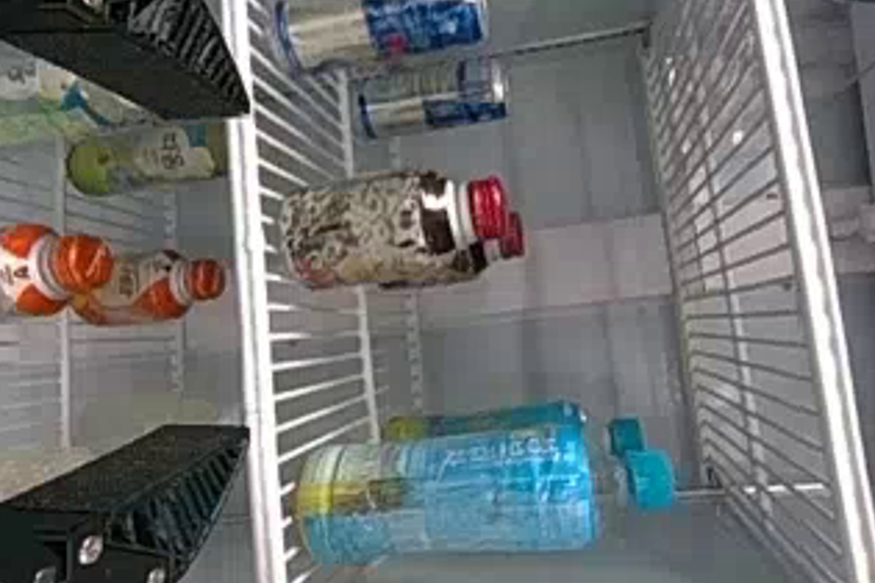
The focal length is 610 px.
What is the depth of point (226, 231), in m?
0.71
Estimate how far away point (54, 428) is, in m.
0.58
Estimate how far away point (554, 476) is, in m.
0.31
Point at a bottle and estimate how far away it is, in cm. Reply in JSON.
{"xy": [29, 267], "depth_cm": 38.9}
